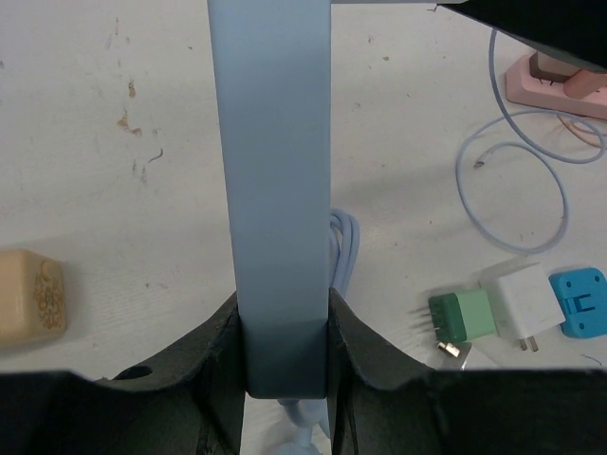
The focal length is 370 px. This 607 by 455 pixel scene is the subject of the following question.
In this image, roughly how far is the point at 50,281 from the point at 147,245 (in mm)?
69

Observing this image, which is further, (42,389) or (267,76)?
(267,76)

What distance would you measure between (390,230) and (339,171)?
0.073 metres

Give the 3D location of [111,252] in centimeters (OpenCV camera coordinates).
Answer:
(-15.6, 1.7, 28.8)

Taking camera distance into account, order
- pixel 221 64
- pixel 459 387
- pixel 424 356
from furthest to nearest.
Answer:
pixel 424 356 → pixel 221 64 → pixel 459 387

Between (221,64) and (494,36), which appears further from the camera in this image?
(494,36)

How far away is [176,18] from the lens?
13.75 inches

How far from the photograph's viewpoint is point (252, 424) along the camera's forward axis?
0.920 ft

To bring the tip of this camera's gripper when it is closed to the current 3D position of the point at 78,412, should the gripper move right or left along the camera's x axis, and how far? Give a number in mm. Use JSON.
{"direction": "left", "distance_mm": 17}

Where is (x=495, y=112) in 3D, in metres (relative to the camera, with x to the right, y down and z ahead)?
(0.206, -0.131, 0.405)

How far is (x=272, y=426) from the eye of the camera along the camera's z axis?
283 mm

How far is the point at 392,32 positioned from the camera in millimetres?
401

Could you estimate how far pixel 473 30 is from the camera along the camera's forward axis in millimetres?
428

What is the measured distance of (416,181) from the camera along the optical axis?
362 millimetres

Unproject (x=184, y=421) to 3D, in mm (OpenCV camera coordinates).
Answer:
(-22, 34, 65)

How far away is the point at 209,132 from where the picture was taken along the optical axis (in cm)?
32.9

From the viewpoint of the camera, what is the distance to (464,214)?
0.365 m

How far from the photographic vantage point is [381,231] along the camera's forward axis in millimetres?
342

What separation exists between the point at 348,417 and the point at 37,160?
0.326 metres

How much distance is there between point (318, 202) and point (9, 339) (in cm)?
23.0

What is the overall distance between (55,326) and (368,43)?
381 mm

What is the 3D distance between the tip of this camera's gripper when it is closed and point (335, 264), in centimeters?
17.4

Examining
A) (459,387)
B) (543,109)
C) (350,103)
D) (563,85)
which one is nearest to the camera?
(459,387)

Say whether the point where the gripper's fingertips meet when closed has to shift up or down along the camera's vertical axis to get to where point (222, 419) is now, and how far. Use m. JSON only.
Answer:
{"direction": "down", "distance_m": 0.024}

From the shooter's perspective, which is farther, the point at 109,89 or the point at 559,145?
the point at 559,145

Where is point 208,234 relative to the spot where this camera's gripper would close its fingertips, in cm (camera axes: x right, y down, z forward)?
(-7.6, -2.1, 16.0)

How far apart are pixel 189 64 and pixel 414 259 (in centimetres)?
27.6
